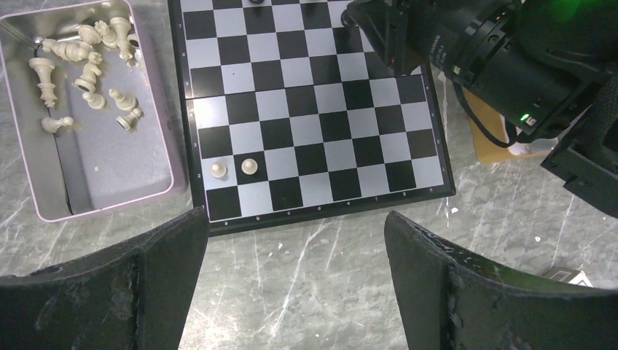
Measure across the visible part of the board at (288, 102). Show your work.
Actual span ~ 27.8 cm
Endpoints: (184, 118), (432, 81)
Span in the image = sqrt((432 - 184)**2 + (118 - 81)**2) = 251 px
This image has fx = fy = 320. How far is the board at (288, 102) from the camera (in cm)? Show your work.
Distance from the camera = focal length * actual span / span in the image = 320 * 27.8 / 251 = 35.4 cm
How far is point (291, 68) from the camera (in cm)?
34.1
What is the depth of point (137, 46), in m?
0.330
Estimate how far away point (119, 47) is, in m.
0.323
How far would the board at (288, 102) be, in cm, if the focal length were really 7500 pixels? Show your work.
Distance from the camera = focal length * actual span / span in the image = 7500 * 27.8 / 251 = 830.7 cm
